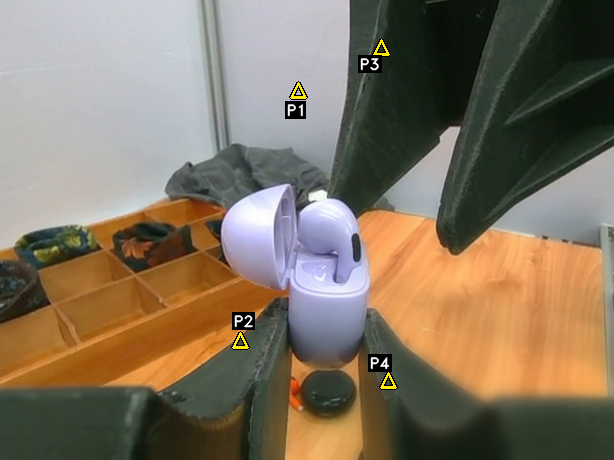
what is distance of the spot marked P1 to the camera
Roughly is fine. Approximately 891 mm.
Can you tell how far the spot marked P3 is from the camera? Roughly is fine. It's roughly 152 mm from the lens.
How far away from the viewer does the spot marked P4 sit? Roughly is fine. 84 mm from the camera.
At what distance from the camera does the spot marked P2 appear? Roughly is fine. About 107 mm from the camera.
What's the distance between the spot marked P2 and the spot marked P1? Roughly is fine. Somewhere around 833 mm.
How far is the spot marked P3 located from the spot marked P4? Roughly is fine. Close to 110 mm.
